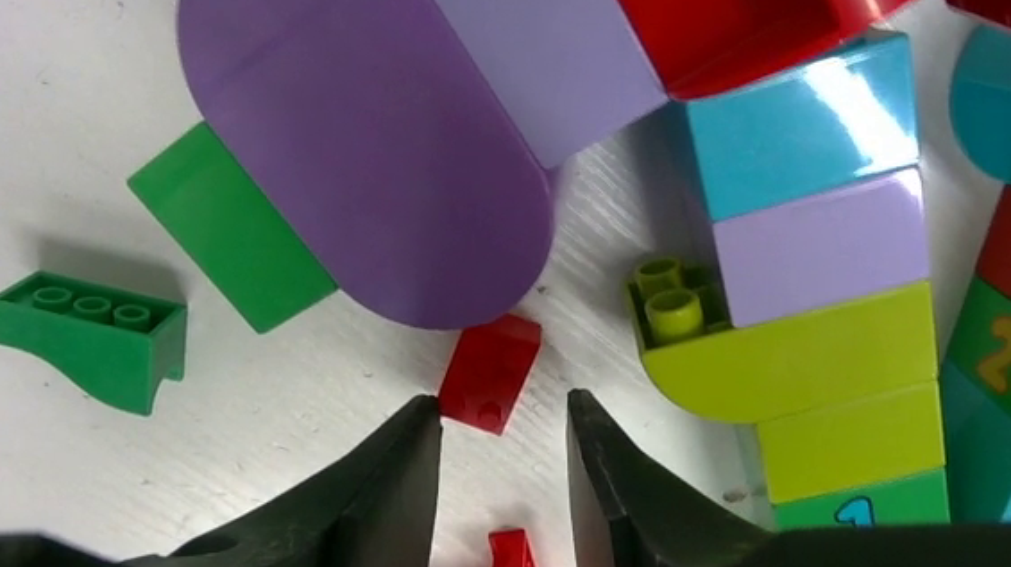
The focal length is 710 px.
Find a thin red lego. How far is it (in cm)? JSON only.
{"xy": [494, 355], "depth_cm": 14.5}
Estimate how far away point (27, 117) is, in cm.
13.2
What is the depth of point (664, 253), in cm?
14.2
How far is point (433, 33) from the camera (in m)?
0.088
